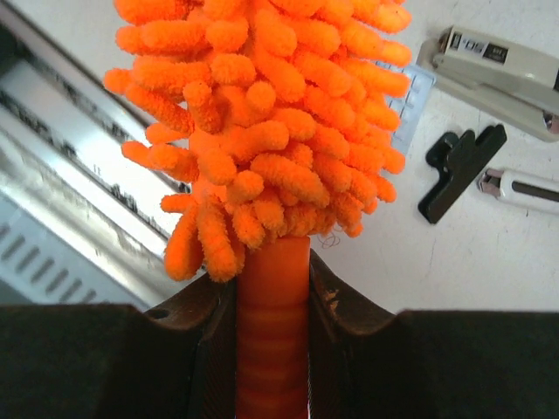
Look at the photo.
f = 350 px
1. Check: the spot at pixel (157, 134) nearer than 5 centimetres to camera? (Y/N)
N
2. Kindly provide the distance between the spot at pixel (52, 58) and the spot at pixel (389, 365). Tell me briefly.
Just about 26.6 centimetres.
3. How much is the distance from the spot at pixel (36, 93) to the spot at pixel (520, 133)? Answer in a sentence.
They're about 37.0 centimetres apart.
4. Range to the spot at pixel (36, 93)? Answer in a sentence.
That's 21.7 centimetres.
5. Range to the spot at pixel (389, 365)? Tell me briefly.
4.0 centimetres, roughly.
